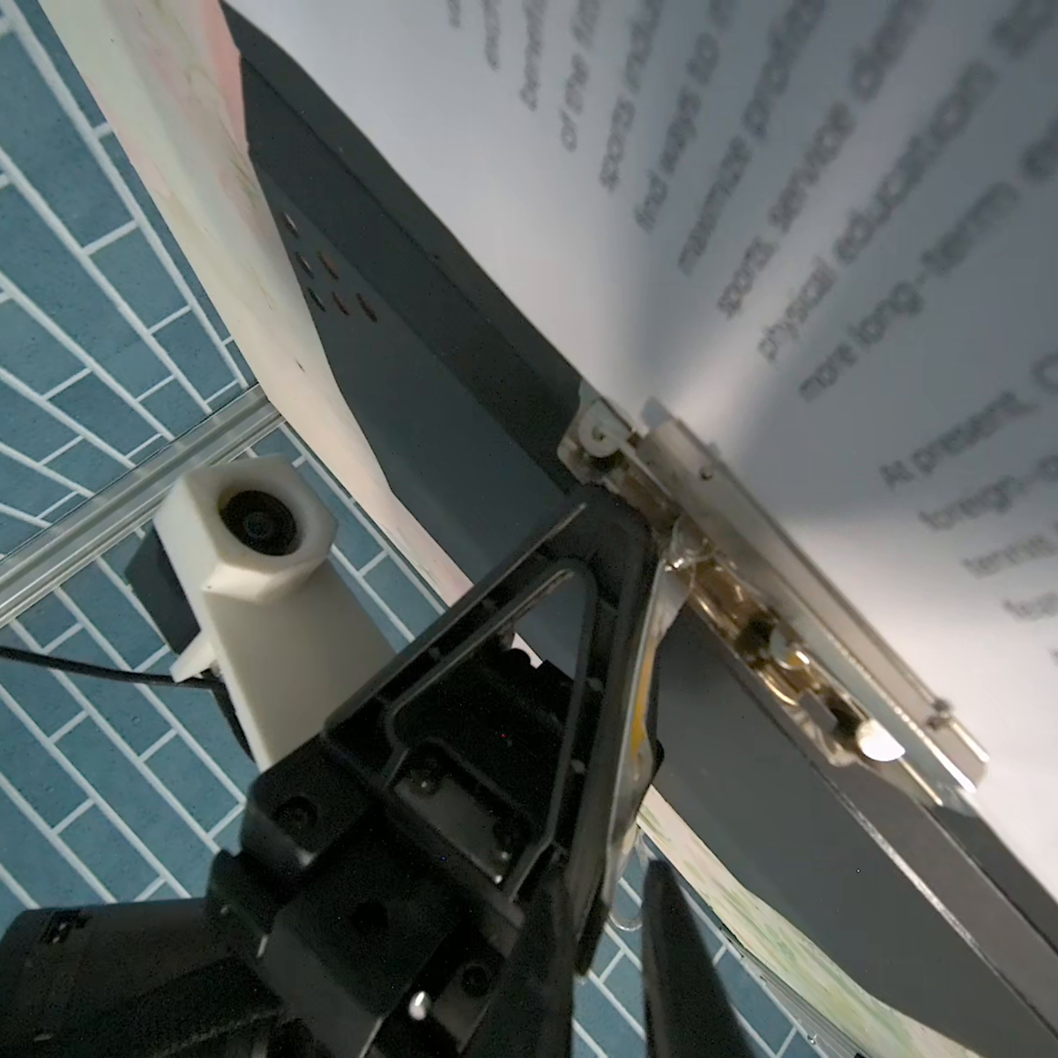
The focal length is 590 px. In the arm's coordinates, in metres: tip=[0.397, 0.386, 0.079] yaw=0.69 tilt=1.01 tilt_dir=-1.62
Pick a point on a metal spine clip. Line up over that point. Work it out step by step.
Metal spine clip: at (772, 631)
Spot straight below the gripper: (786, 664)
Error right in the image ≈ -0.005 m
Error up in the image ≈ 0.003 m
Image right, in the arm's axes = (cos(yaw), sin(yaw)) = (cos(0.69), sin(0.69)) = (0.771, 0.637)
Image up, in the arm's axes = (-sin(yaw), cos(yaw)) = (-0.637, 0.771)
Move = error right * image right + error up * image up = -0.005 * (0.771, 0.637) + 0.003 * (-0.637, 0.771) = (-0.006, -0.001) m
Target = tip + move = (0.397, 0.386) + (-0.006, -0.001) = (0.391, 0.385) m
Length of the move = sqrt((-0.006)^2 + (-0.001)^2) = 0.006 m
Lined up before the move (within 0.02 m)? 0.006 < 0.02, so yes
